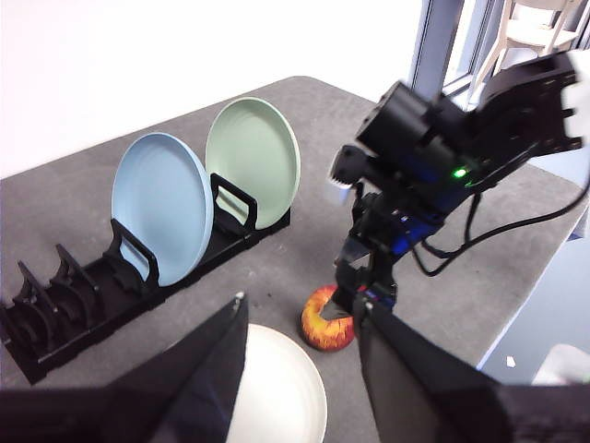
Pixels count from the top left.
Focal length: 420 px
Input: The apple at (328, 326) relative to the end effector axis, up/down, as seen from the wrist camera?
Output: 20.7 centimetres down relative to the gripper axis.
Input: Find the left/right offset of the apple at (328, 326) relative to the tips of the gripper.
Output: 3.1 centimetres right to line up with the apple at (328, 326).
Input: Is the apple at (328, 326) beyond where the jaws end up after a 50 centimetres advance along their pointing direction? Reply YES or NO.
Output: NO.
